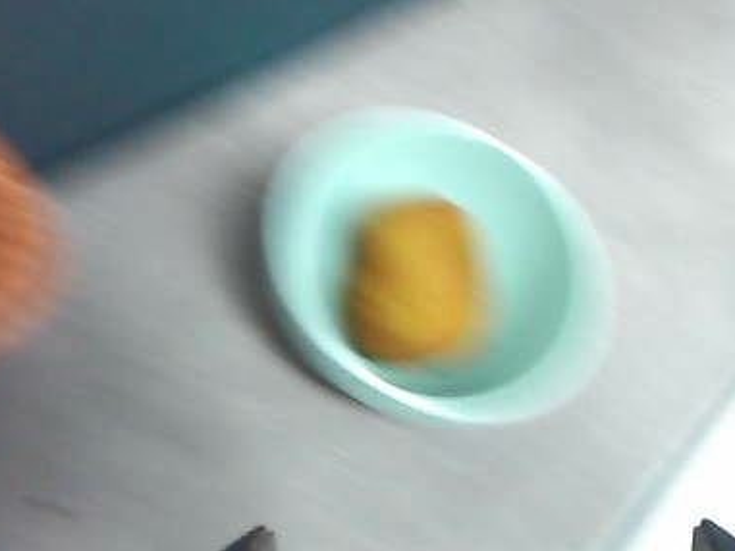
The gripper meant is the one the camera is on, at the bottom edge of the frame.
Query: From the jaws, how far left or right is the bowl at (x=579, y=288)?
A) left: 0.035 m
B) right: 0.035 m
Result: B)
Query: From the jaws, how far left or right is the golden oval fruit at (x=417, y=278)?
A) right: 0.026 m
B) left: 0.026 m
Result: B)
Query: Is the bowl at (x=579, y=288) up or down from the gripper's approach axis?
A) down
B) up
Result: A)
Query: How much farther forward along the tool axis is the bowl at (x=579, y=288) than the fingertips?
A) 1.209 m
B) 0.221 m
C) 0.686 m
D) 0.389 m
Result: B)
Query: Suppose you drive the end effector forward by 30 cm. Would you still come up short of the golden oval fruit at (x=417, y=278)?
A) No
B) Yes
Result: A)
